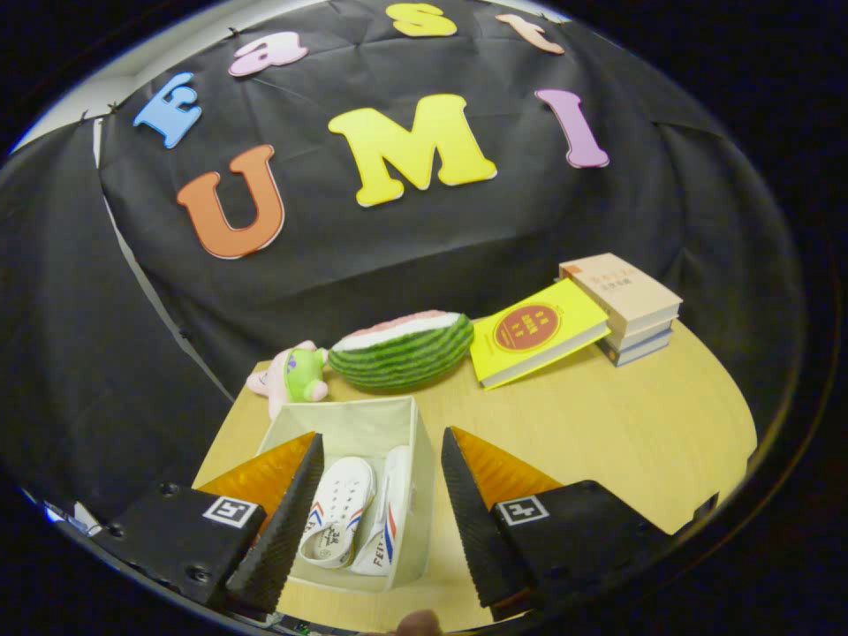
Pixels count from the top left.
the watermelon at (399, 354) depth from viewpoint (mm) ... 513
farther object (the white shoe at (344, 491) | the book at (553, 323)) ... book
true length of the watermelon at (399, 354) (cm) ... 28.2
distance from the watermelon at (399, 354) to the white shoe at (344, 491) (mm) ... 281
